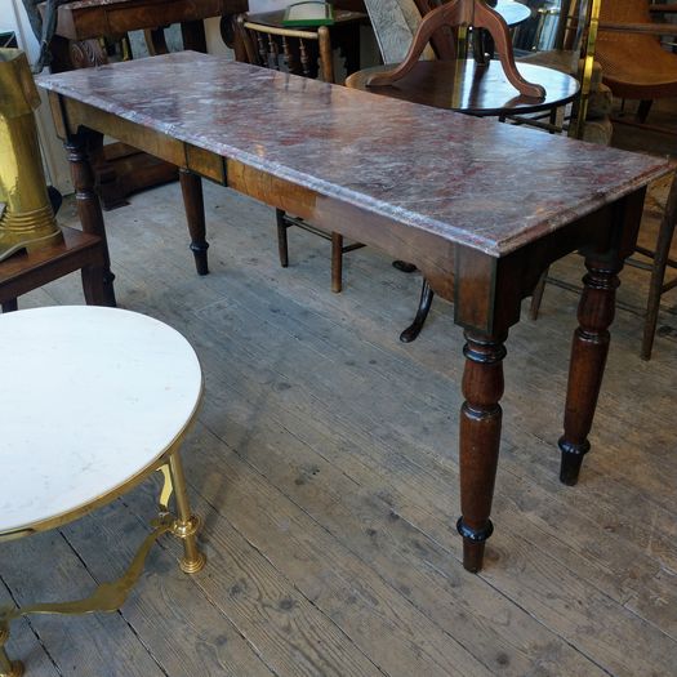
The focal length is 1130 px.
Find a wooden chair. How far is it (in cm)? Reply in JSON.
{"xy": [303, 63], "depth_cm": 371.3}
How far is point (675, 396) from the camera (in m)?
3.435
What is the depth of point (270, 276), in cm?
431.4
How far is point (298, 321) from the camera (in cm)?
394.7
